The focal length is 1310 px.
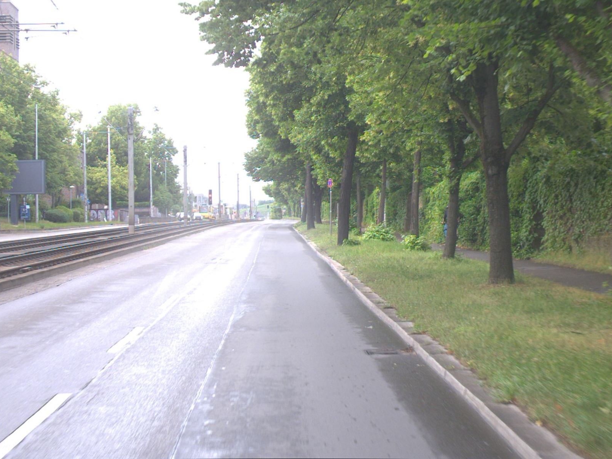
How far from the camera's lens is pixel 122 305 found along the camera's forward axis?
65.1 feet

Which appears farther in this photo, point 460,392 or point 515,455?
point 460,392

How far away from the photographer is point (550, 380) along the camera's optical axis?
977cm

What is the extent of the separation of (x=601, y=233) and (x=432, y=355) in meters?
18.2

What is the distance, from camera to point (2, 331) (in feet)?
50.7

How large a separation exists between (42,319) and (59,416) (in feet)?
26.1

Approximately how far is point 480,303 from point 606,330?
14.0 ft

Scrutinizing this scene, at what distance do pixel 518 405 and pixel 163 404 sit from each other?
270 cm

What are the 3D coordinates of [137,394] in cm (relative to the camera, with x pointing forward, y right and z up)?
(1058, -136, -132)

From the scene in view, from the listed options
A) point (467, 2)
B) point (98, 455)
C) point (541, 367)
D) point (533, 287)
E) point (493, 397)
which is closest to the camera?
point (98, 455)

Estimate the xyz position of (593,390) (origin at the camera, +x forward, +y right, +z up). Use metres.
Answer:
(9.09, 1.99, -1.11)

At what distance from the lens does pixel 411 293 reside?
1977cm

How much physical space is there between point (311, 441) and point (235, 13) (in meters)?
14.3

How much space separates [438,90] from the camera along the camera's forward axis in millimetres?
27921

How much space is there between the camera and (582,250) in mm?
32075

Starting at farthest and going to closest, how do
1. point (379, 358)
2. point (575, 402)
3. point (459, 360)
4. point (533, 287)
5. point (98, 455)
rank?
point (533, 287)
point (379, 358)
point (459, 360)
point (575, 402)
point (98, 455)

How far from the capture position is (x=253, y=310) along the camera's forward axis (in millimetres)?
19452

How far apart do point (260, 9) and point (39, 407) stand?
1297 centimetres

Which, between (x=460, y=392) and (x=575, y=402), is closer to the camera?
(x=575, y=402)

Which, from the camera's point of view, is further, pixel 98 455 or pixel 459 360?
pixel 459 360

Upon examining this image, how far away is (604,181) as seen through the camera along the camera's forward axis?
97.2ft

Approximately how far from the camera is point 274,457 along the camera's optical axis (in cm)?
793

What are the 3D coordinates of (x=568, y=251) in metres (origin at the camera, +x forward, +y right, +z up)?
(33.53, 6.71, -0.55)
